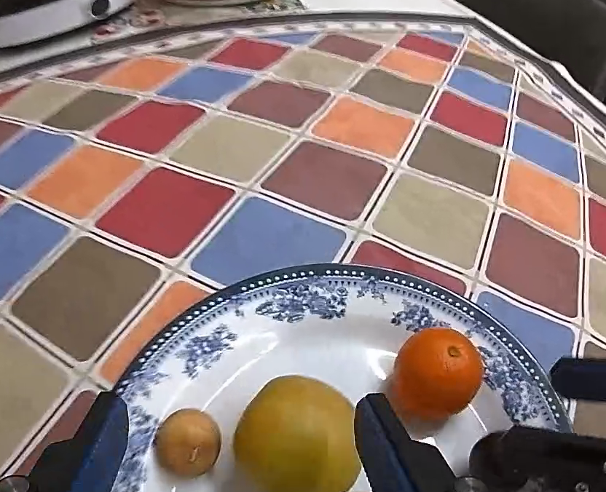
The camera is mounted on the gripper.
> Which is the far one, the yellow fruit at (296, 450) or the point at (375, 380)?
point at (375, 380)
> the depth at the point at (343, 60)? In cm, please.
43.7
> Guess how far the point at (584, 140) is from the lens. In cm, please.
38.9
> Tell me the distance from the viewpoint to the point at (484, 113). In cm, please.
39.2
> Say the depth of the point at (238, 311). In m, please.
0.212
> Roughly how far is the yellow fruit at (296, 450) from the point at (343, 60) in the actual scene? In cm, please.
39.8
